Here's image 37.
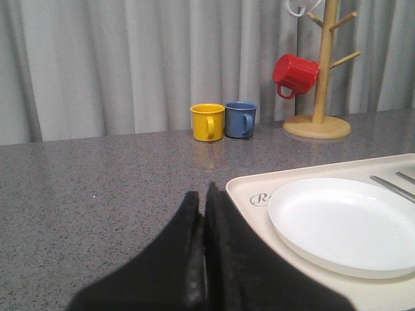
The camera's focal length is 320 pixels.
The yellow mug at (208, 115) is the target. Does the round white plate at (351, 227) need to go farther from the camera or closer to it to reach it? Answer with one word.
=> Farther
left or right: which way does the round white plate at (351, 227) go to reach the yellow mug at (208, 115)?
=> Left
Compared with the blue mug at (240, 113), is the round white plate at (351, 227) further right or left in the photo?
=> Right
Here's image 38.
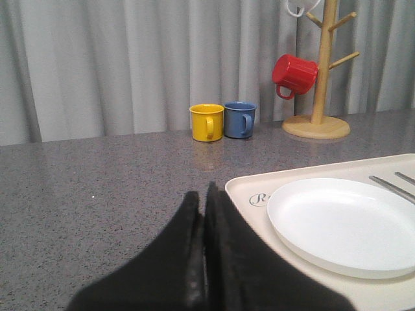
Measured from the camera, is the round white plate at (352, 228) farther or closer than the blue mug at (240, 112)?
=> Closer
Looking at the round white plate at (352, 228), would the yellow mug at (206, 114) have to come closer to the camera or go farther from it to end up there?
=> Closer
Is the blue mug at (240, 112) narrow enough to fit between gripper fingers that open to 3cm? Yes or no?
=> No
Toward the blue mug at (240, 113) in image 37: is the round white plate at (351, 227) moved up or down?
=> Up
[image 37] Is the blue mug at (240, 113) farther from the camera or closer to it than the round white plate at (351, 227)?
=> Farther
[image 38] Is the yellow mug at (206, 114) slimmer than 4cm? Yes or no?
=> No
